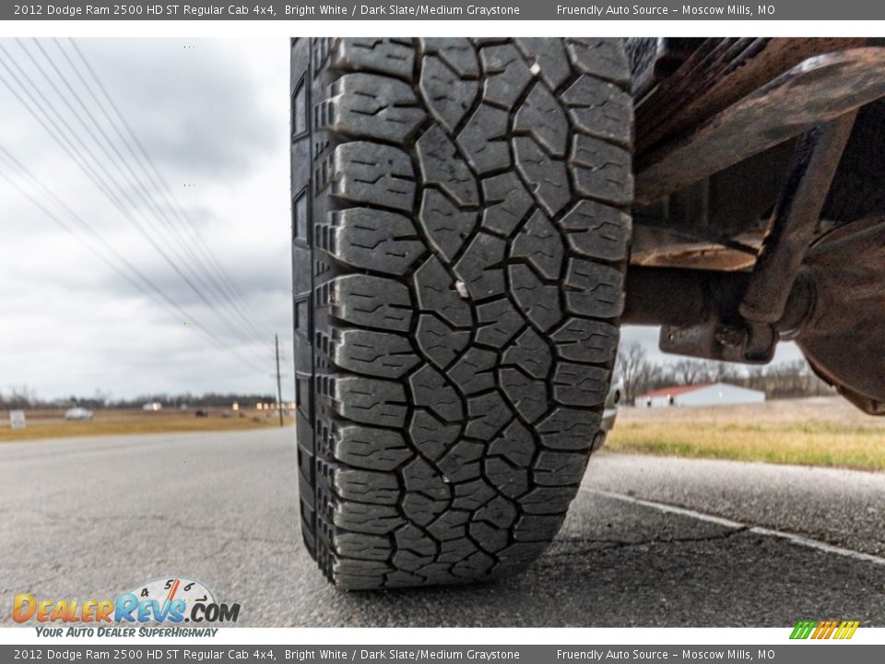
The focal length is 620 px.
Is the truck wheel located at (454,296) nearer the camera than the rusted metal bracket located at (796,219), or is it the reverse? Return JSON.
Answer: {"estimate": "truck wheel"}
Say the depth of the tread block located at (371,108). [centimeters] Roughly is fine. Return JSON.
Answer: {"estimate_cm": 50}
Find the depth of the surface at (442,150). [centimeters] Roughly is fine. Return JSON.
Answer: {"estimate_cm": 50}
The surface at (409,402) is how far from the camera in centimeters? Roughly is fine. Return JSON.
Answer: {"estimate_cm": 53}
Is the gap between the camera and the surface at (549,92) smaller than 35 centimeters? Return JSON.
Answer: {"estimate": false}
